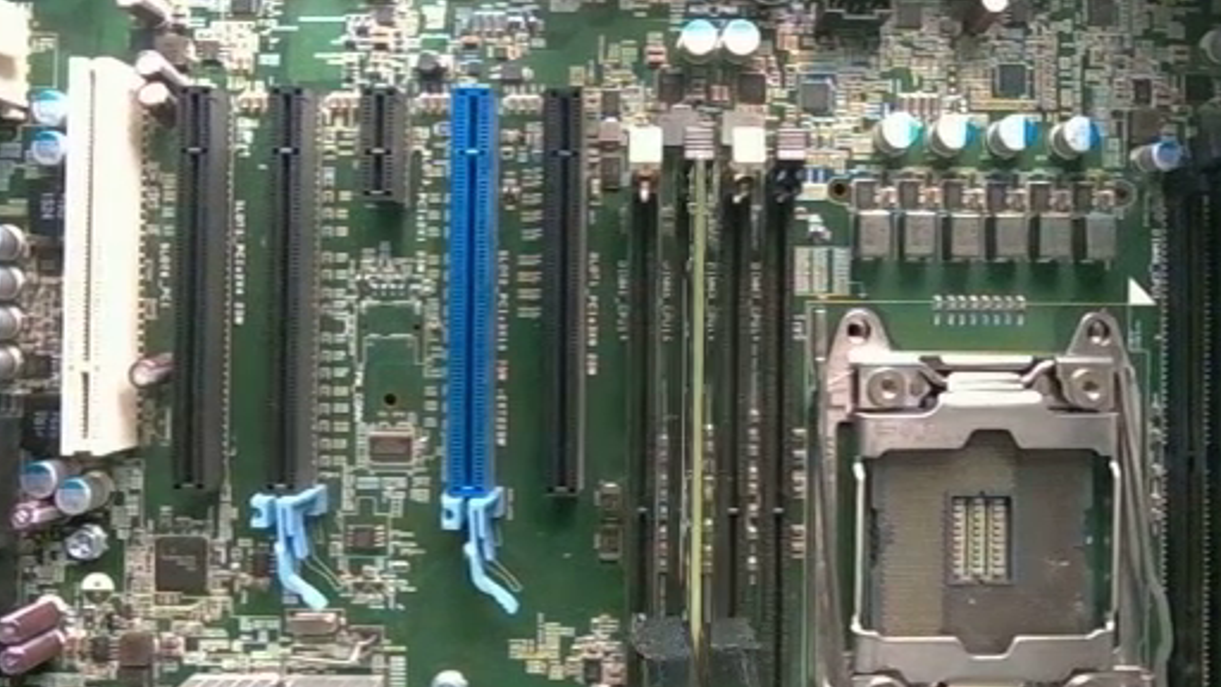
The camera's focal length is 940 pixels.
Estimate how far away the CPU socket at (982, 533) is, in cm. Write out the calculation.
Actual span ≈ 7.8 cm
Endpoints: (815, 531), (1151, 537)
Span in the image = √((1151 - 815)² + (537 - 531)²) = 336 px
Depth = focal length · actual span / span in the image = 940 · 7.8 / 336 = 21.8 cm
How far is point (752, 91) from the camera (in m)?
0.218
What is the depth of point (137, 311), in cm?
21.4
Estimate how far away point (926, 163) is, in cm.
21.9
